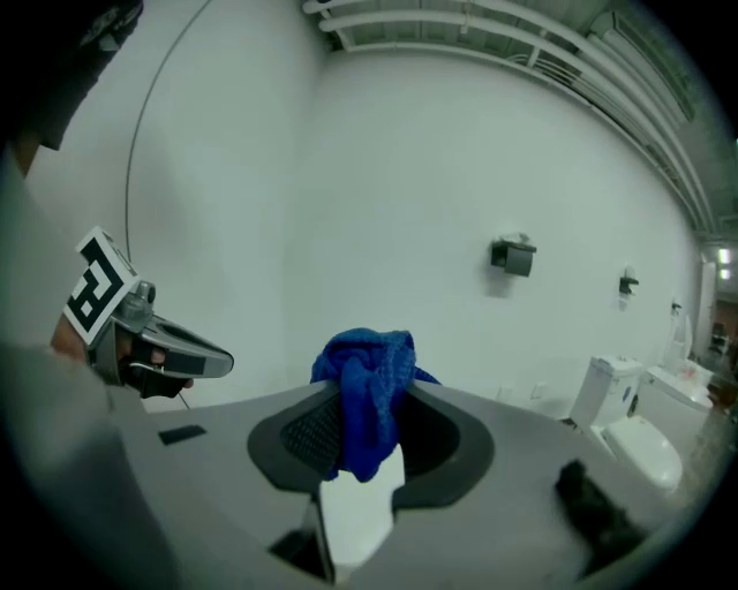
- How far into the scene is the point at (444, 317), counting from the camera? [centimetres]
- 76.8 centimetres
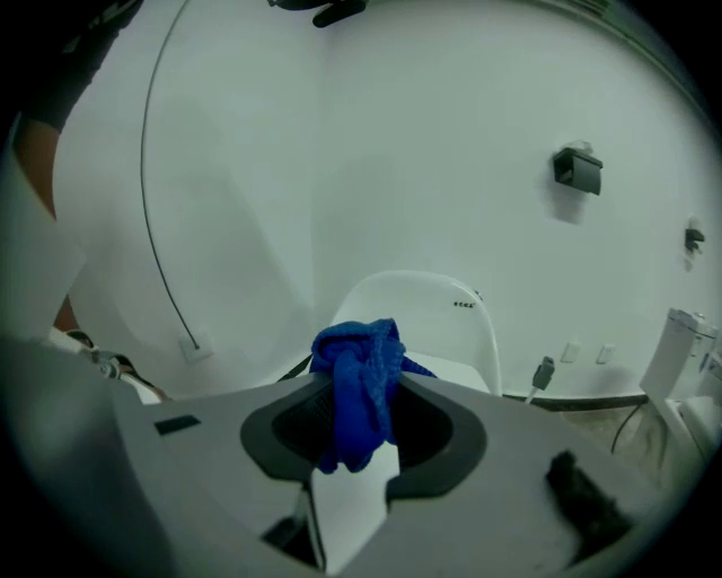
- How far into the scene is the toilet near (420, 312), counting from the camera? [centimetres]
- 40.3 centimetres
